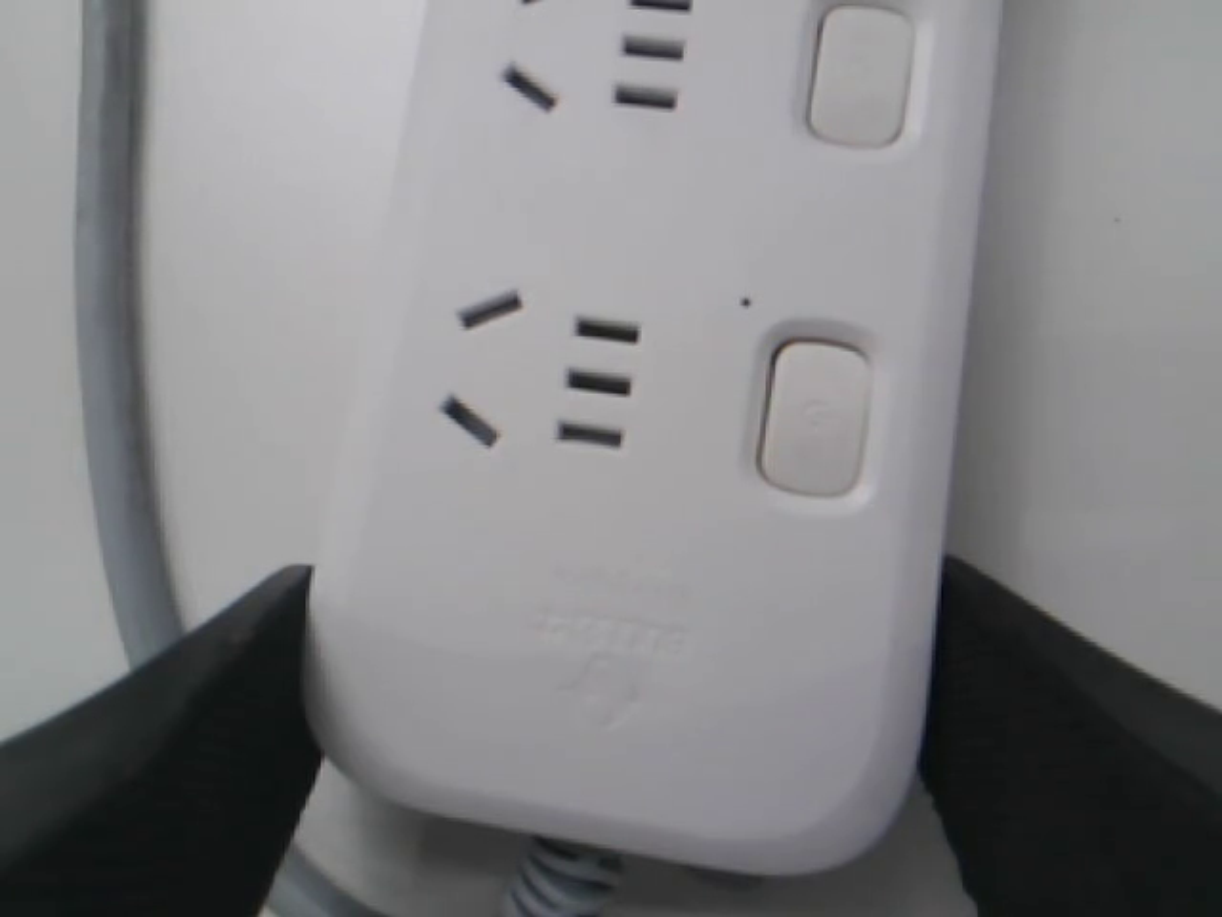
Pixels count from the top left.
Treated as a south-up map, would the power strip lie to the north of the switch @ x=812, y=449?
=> yes
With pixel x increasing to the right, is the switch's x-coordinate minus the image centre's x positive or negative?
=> positive
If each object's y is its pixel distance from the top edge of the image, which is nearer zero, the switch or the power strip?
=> the switch
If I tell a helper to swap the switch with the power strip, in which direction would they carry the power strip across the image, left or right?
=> right
